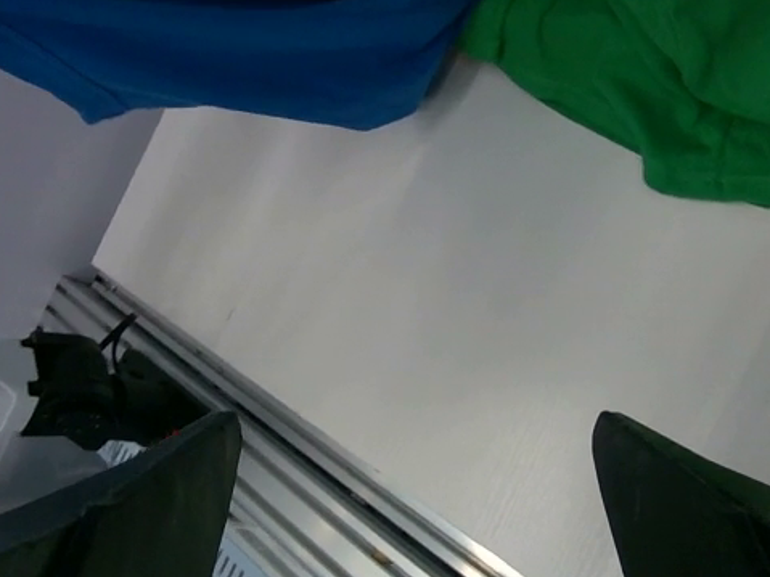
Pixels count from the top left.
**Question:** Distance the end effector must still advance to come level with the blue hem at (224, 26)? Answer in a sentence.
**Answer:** It's 29.1cm.

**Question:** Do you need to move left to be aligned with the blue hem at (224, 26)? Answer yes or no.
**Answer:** Yes.

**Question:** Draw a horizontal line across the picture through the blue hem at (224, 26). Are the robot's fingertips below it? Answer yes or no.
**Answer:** Yes.

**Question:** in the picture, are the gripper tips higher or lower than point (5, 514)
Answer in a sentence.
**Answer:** The gripper tips are higher in the picture.

